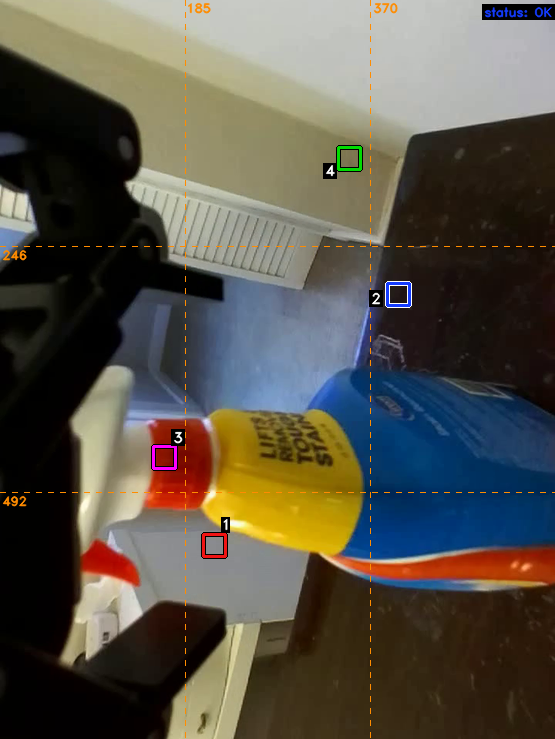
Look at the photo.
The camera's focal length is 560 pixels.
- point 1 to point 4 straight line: 1.03 metres
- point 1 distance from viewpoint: 1.35 metres
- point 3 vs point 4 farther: point 4
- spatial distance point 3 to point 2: 0.27 metres
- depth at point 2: 0.44 metres
